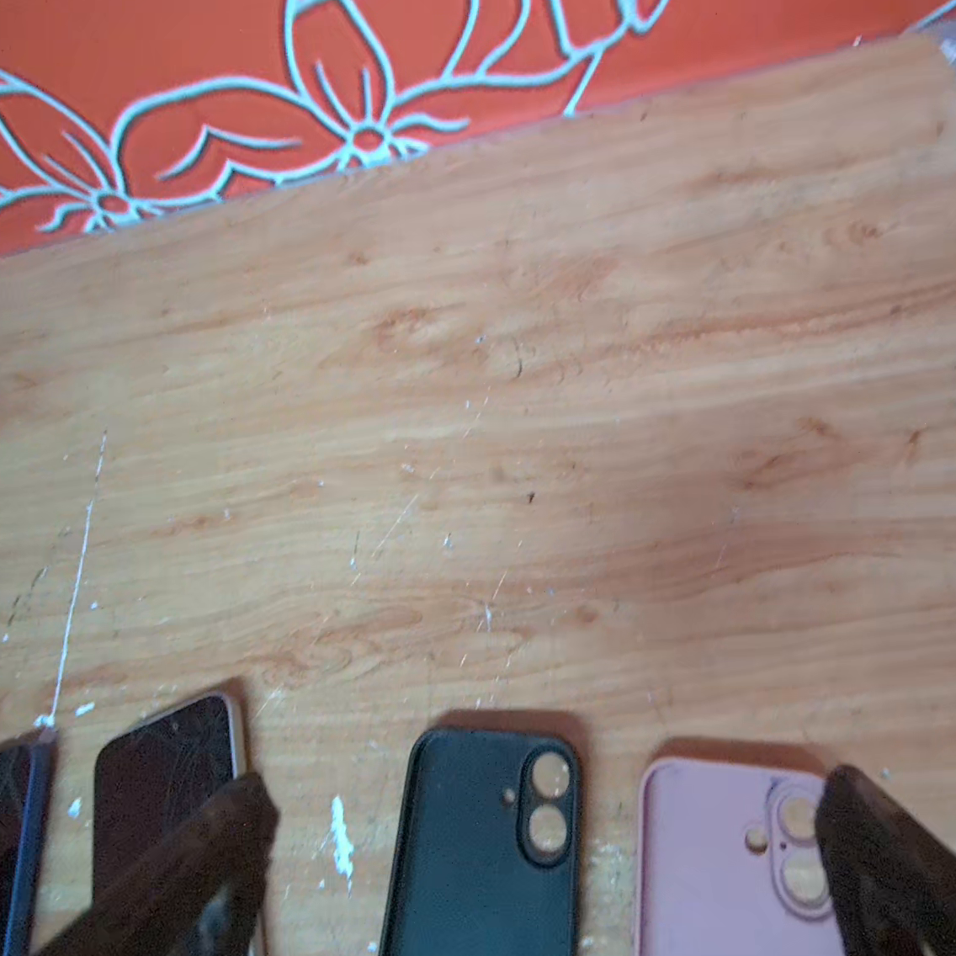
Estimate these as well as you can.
To be in line with the pink phone case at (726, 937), the fingertips should slide 6.1 centimeters right.
The approach depth from the fingertips to the pink phone case is about 4.9 centimeters.
The forward offset of the bare phone at (176, 758) from the gripper's fingertips along the gripper's axis is 11.2 centimeters.
To grasp the bare phone at (176, 758), the jaws have to slide left.
To bring the jaws onto the pink phone case vertically in the wrist view, the gripper should travel 13.6 centimeters down.
